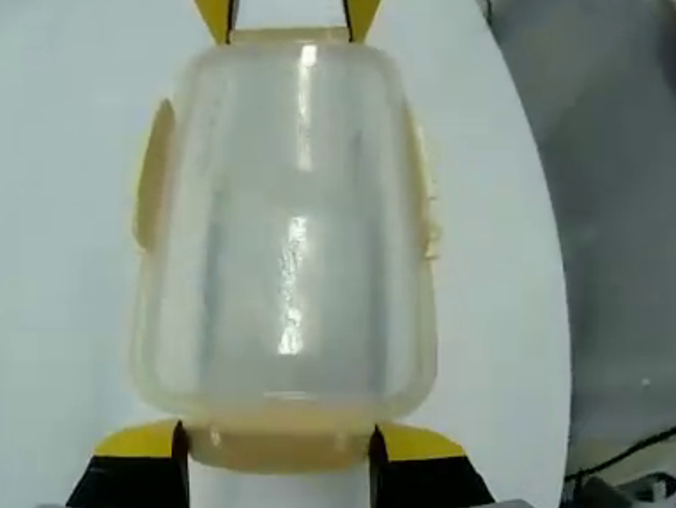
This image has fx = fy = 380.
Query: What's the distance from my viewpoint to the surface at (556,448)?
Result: 8.4 inches
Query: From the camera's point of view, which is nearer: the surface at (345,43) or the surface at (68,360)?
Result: the surface at (345,43)
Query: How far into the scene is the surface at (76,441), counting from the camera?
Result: 7.3 inches
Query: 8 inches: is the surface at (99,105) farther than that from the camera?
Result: yes
